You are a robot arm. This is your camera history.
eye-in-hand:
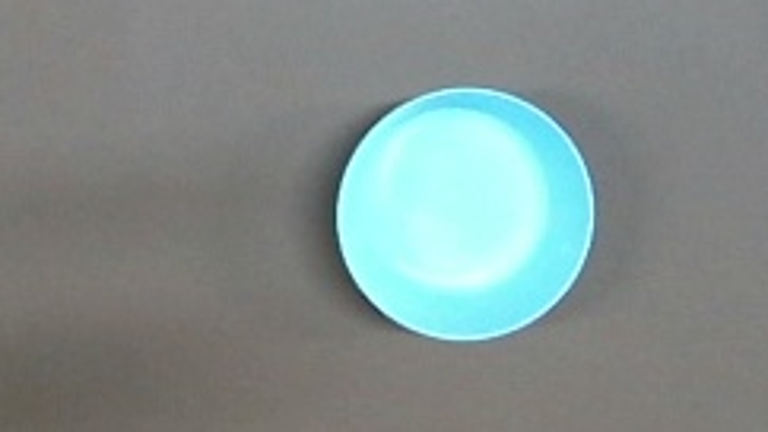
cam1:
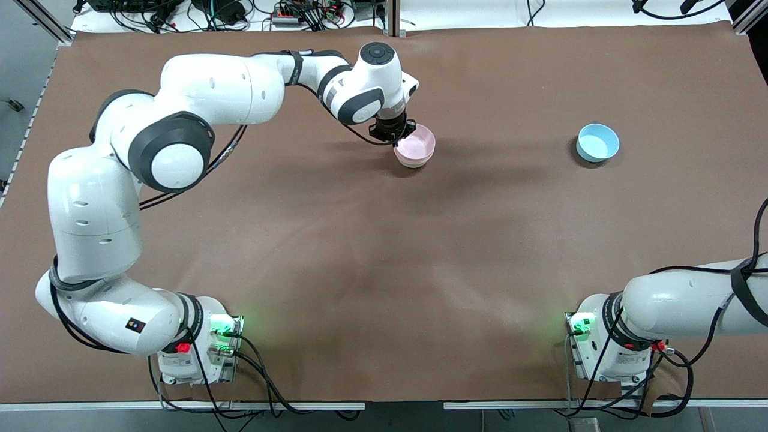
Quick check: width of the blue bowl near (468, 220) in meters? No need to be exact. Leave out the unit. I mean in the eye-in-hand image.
0.12
